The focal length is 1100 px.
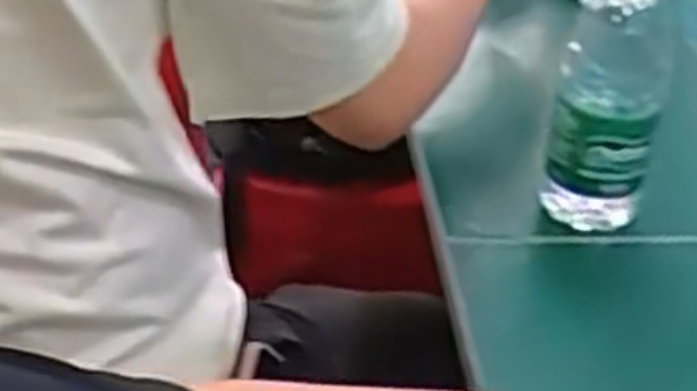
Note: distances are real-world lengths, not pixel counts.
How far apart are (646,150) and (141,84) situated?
0.958 feet

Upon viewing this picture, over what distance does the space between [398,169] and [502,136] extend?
0.413 meters

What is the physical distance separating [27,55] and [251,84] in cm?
13.5

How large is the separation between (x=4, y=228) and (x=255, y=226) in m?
0.635

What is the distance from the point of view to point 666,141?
0.643m

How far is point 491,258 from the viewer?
0.656 m

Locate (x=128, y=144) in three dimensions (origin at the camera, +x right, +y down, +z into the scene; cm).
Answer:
(-11.3, -2.6, 56.6)

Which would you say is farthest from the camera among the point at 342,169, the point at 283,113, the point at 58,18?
the point at 342,169

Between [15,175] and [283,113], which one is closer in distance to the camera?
[15,175]

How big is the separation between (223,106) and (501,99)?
0.253 metres

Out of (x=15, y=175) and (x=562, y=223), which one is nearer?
(x=15, y=175)

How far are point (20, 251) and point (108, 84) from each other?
0.099 meters

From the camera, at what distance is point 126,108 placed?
55.5 cm

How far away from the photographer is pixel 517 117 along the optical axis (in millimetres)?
785

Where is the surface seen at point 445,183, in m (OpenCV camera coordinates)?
(0.067, -0.008, 0.761)

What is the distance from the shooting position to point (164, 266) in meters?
0.623

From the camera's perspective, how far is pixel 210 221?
2.274 feet

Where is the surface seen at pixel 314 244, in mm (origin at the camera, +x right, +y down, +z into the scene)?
(-37, 54, 1190)

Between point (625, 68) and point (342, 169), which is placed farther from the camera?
point (342, 169)

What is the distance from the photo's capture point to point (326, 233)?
1186mm

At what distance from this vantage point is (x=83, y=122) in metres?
0.546

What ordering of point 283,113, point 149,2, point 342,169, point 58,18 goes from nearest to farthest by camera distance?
point 58,18, point 149,2, point 283,113, point 342,169

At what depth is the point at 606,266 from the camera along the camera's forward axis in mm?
662
